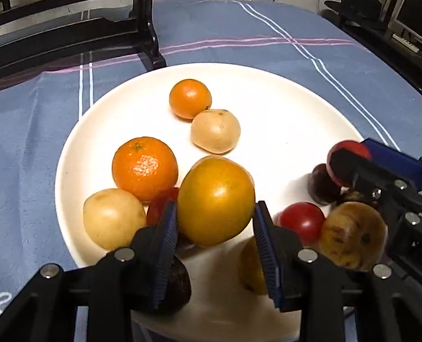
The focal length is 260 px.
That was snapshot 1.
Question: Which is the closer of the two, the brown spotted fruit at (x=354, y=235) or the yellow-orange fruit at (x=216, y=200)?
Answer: The yellow-orange fruit, by the look of it.

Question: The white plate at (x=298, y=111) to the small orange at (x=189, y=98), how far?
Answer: My estimate is 111 mm.

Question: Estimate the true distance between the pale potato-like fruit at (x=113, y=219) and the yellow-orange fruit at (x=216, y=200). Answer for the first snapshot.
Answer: They're about 65 mm apart.

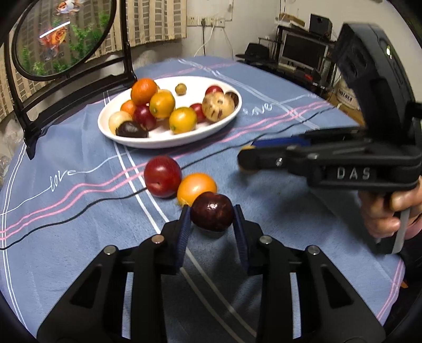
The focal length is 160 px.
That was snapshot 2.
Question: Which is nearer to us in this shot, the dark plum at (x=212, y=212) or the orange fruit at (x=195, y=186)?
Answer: I'd say the dark plum.

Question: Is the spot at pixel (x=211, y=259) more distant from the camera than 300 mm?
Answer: no

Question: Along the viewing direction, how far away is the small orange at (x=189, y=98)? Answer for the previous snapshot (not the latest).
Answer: Estimated at 215 mm.

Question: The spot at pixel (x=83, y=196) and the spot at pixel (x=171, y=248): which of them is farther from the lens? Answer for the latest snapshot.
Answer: It would be the spot at pixel (x=83, y=196).

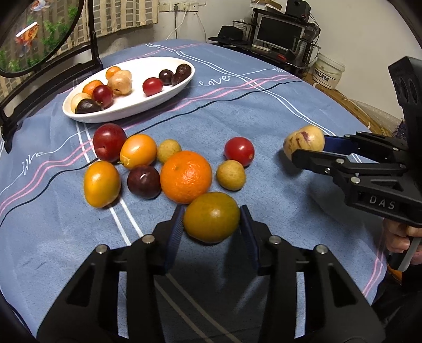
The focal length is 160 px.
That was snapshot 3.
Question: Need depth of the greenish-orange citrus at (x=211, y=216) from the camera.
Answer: That's 101 mm.

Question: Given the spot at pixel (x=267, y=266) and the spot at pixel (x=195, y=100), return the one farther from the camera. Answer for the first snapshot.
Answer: The spot at pixel (x=195, y=100) is deeper.

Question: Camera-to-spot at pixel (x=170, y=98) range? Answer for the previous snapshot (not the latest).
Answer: Around 201 mm.

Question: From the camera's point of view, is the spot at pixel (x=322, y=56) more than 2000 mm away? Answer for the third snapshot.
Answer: no

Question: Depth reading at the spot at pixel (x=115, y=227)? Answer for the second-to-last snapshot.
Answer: It's 136 mm away.

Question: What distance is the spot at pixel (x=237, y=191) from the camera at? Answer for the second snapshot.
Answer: Close to 175 mm.

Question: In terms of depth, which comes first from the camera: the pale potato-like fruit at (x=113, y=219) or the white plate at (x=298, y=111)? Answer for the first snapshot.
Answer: the pale potato-like fruit

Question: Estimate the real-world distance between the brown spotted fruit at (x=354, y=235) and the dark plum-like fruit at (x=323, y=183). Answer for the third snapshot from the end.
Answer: Looks like 60 mm.

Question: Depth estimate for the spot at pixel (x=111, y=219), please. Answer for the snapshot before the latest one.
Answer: Somewhere near 140 mm.

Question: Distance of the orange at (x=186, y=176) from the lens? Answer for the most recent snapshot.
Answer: The depth is 122 mm.

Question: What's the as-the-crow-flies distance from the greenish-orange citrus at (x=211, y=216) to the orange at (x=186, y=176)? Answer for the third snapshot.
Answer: It comes to 38 mm.

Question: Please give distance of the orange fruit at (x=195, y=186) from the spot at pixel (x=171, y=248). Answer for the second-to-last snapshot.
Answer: Straight line: 75 mm.

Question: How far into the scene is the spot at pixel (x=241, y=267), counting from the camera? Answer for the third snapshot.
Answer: About 108 mm.

